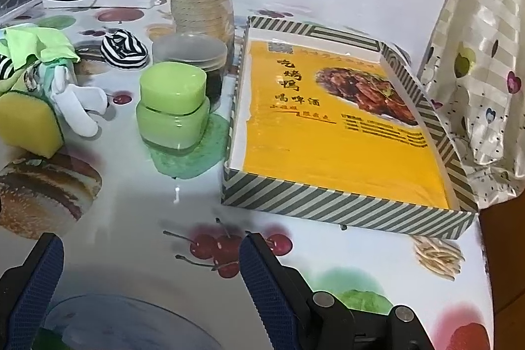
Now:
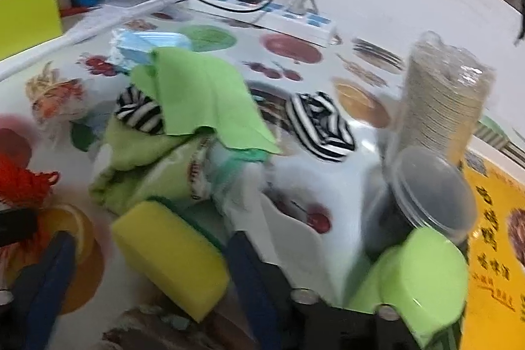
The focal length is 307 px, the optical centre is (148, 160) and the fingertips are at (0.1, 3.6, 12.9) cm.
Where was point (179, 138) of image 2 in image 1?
[21, 69]
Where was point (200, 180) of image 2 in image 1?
[31, 81]
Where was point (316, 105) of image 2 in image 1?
[117, 38]
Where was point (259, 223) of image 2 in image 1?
[70, 96]
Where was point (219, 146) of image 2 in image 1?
[41, 65]
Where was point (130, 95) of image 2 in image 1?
out of view
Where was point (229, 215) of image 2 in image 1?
[52, 98]
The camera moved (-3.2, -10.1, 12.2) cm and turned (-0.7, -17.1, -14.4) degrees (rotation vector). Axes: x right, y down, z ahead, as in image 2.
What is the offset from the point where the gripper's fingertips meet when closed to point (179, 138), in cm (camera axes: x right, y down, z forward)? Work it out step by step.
In image 1: (21, 69)
Lens distortion: too large to triangulate
Depth ≈ 18.3 cm
Right of the camera = (x − centre x) × depth / focal length = (179 − 148) × 18.3 / 307 = 1.8 cm
Down from the camera = (y − centre y) × depth / focal length = (138 − 160) × 18.3 / 307 = -1.3 cm
Offset = (right, down, depth) − fingertips = (1.8, -1.3, 18.3) − (0.1, 3.6, 12.9) = (1.7, -4.9, 5.4) cm
Between the fingers? no
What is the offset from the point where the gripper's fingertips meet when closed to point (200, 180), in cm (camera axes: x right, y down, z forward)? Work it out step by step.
In image 1: (31, 81)
Lens distortion: too large to triangulate
Depth ≈ 15.8 cm
Right of the camera = (x − centre x) × depth / focal length = (200 − 148) × 15.8 / 307 = 2.7 cm
Down from the camera = (y − centre y) × depth / focal length = (180 − 160) × 15.8 / 307 = 1.0 cm
Offset = (right, down, depth) − fingertips = (2.7, 1.0, 15.8) − (0.1, 3.6, 12.9) = (2.6, -2.6, 2.9) cm
Between the fingers? no
